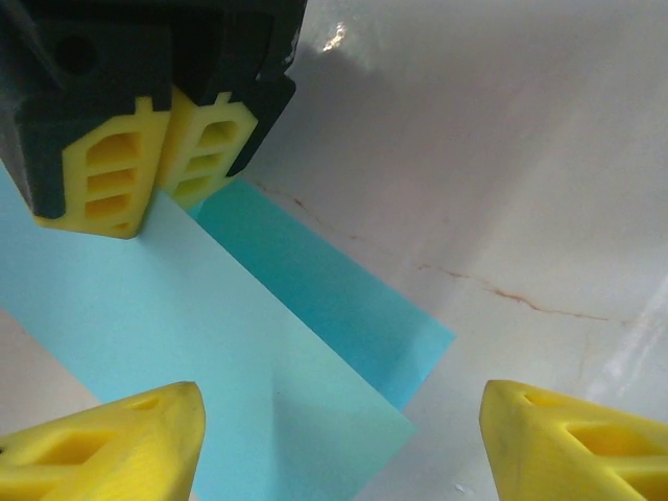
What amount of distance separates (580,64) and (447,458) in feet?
0.426

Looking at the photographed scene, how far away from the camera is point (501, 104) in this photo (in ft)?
0.432

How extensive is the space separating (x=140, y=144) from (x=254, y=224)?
0.065m

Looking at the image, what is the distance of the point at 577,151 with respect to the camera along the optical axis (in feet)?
0.411

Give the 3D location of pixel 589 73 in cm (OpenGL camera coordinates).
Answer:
(7.9, 5.5, -12.6)

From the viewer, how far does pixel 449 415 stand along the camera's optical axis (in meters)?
0.127

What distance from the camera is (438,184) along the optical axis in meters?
0.134

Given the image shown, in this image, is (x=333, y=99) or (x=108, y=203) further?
(x=333, y=99)

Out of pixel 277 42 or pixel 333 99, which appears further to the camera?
pixel 333 99

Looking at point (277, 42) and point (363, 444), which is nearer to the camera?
point (277, 42)

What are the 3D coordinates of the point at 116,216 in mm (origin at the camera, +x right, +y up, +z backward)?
(-54, 8, -101)

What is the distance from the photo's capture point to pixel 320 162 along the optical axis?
144 mm

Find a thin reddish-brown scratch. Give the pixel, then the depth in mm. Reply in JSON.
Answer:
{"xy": [501, 293], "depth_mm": 127}

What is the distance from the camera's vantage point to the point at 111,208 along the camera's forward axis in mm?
99

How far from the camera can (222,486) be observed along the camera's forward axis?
0.401 feet

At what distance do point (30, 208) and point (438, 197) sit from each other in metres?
0.109

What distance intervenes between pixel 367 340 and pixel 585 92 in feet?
0.340

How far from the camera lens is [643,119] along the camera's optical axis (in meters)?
0.122
